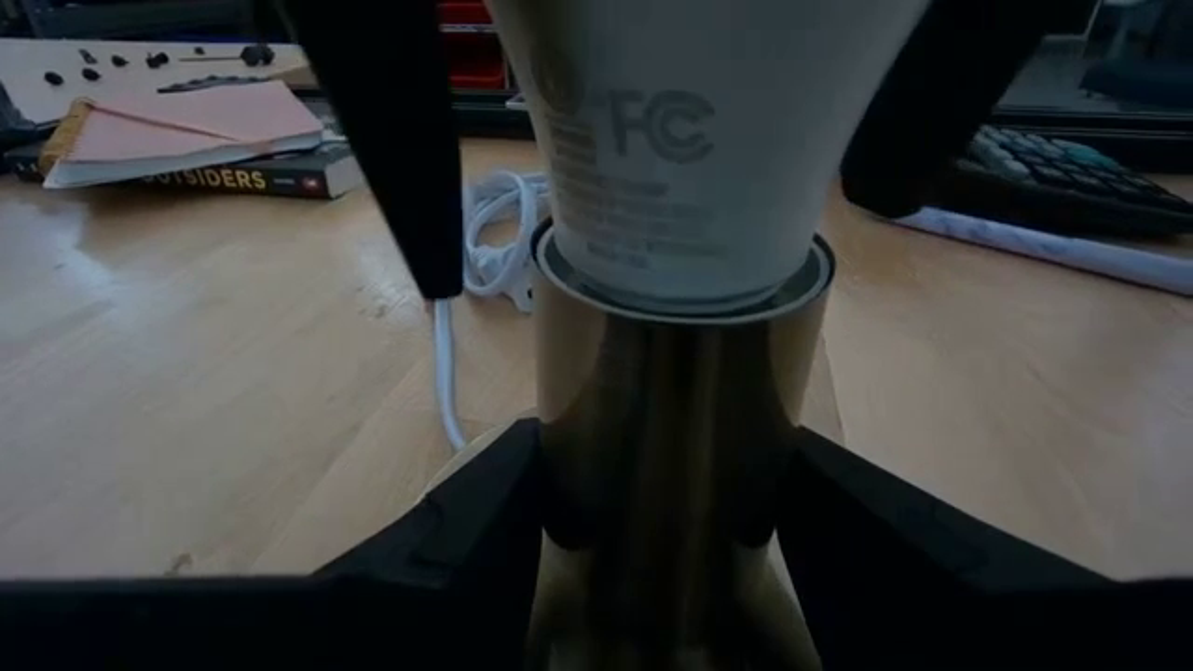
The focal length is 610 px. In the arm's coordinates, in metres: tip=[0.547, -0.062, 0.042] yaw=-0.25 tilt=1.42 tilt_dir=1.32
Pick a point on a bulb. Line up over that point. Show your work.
Bulb: pixel (698, 95)
Spot straight below the gripper: (644, 572)
Gap right in the image ≈ -0.003 m
Gap up in the image ≈ -0.025 m (as if seen from straight overhead; perspective puts the point's pixel above the landing spot)
Image right, in the arm's axes = (cos(yaw), sin(yaw)) = (cos(-0.25), sin(-0.25)) = (0.969, -0.247)
Image up, in the arm's axes = (-sin(yaw), cos(yaw)) = (0.247, 0.969)
Move = gap right * image right + gap up * image up = -0.003 * (0.969, -0.247) + (-0.025) * (0.247, 0.969) = (-0.009, -0.023) m
Goal = tip + move = (0.547, -0.062) + (-0.009, -0.023) = (0.538, -0.085) m
Length of the move = sqrt((-0.009)^2 + (-0.023)^2) = 0.025 m
Lined up already (within 0.02 m)? 0.025 >= 0.02, so no
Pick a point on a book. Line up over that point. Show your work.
Book: pixel (146, 133)
Spot straight below the gripper: (644, 572)
Gap right in the image ≈ -0.266 m
Gap up in the image ≈ 0.259 m
Image right, in the arm's axes = (cos(yaw), sin(yaw)) = (cos(-0.25), sin(-0.25)) = (0.969, -0.247)
Image up, in the arm's axes = (-sin(yaw), cos(yaw)) = (0.247, 0.969)
Move = gap right * image right + gap up * image up = -0.266 * (0.969, -0.247) + 0.259 * (0.247, 0.969) = (-0.194, 0.317) m
Goal = tip + move = (0.547, -0.062) + (-0.194, 0.317) = (0.353, 0.255) m
Length of the move = sqrt((-0.194)^2 + 0.317^2) = 0.372 m
Lined up already (within 0.02 m)? 0.372 >= 0.02, so no
